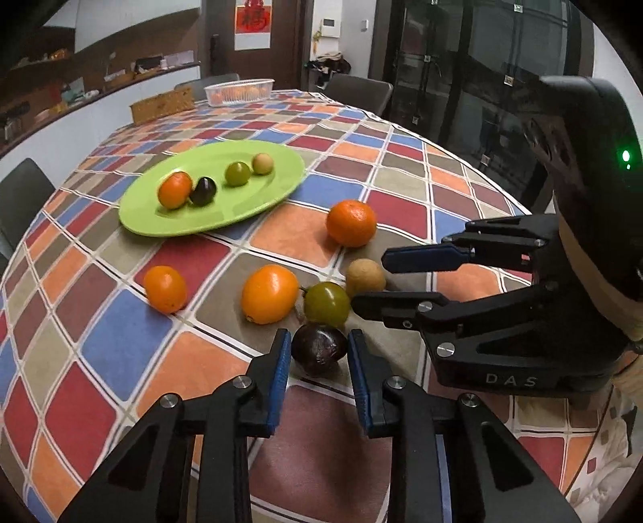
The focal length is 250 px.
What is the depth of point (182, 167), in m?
0.28
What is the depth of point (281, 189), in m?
0.22
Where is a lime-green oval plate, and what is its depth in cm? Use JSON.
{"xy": [257, 204], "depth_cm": 20.2}
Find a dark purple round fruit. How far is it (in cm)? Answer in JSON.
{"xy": [320, 349], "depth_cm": 11.5}
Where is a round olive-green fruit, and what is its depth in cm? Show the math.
Position in the image: (326, 303)
Endpoints: (304, 297), (349, 309)
Size in the image = √((349 - 304)² + (309 - 297)²) = 47 px
Physical size ≈ 2.7 cm
Distance = focal length · physical size / size in the image = 250 · 2.7 / 47 = 14.4 cm
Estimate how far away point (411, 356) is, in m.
0.14
